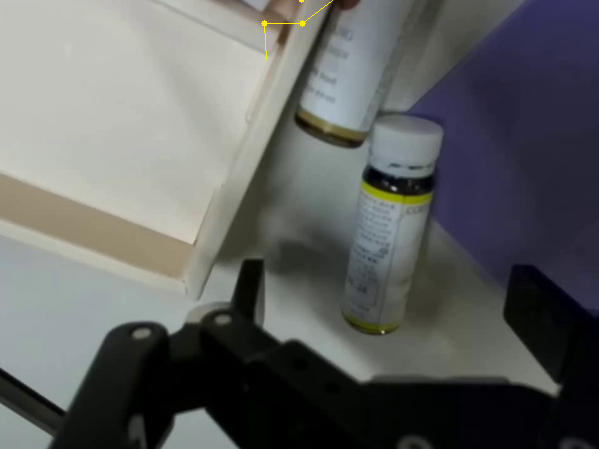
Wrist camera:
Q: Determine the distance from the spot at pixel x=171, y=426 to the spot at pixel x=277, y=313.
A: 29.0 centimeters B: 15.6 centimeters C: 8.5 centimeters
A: C
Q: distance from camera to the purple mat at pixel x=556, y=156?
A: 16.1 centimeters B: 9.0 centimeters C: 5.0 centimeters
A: A
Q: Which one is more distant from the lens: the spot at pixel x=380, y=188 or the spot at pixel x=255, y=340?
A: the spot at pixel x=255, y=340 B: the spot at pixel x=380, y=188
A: B
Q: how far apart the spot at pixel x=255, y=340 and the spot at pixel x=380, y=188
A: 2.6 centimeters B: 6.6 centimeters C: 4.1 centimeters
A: B
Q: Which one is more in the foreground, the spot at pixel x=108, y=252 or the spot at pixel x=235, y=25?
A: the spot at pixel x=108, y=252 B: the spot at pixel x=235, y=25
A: B
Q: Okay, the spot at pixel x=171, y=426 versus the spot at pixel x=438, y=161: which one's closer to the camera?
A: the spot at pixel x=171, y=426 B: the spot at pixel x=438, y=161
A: A
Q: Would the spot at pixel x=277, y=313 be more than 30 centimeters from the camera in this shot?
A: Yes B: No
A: B
